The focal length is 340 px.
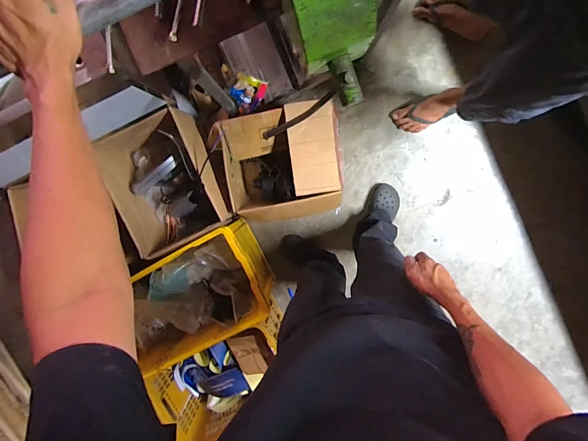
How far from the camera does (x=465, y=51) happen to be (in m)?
1.237

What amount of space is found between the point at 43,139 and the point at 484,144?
1356 mm

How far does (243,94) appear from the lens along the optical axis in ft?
3.654

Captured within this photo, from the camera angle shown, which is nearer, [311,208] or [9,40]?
[9,40]

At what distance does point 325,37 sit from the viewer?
409 millimetres

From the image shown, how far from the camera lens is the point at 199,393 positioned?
1.348 m

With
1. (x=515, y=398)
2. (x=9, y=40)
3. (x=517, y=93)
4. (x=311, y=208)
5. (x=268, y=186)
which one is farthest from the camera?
(x=268, y=186)

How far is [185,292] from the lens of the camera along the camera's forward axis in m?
1.188

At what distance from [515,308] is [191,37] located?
1.481 m

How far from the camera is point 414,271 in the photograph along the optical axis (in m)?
0.637

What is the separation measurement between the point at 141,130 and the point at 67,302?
3.226 feet

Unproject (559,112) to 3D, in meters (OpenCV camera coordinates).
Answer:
(0.952, -0.386, 1.204)

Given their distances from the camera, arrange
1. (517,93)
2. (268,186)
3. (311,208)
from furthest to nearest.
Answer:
(268,186) → (311,208) → (517,93)

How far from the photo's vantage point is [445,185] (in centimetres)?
132.1

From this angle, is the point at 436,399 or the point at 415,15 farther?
the point at 415,15

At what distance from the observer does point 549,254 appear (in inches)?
55.26

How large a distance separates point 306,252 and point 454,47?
3.167 feet

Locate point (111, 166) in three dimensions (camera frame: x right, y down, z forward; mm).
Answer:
(-544, -163, 1005)

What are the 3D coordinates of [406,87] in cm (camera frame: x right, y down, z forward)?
(43.7, -51.6, 130.8)

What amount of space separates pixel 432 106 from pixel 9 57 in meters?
1.204

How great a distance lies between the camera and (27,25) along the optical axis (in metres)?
0.328

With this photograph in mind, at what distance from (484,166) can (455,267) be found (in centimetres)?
40.8

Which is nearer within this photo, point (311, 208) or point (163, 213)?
point (311, 208)
